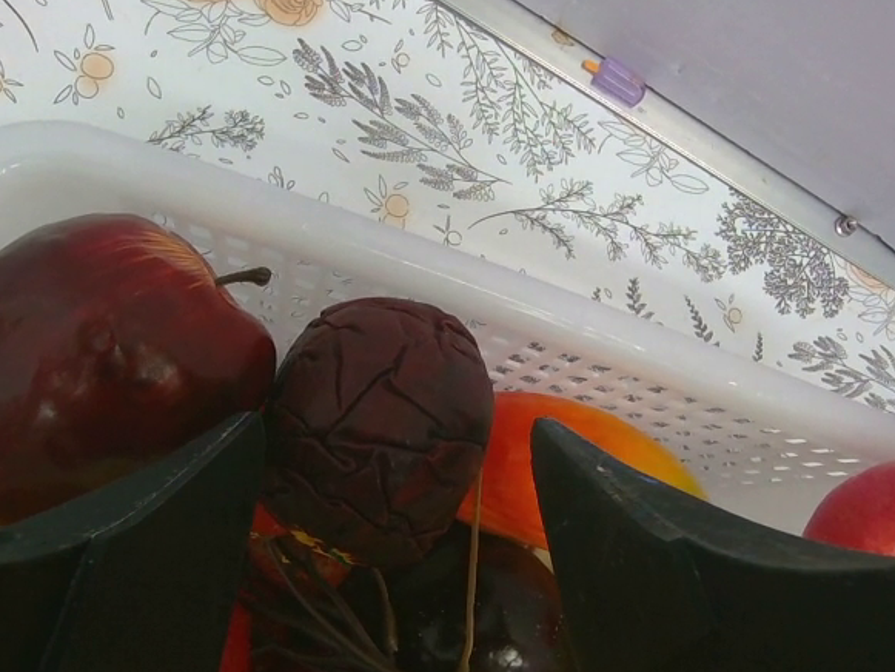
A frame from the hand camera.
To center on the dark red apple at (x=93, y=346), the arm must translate left.
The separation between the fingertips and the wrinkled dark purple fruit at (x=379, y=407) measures 0.014 m.
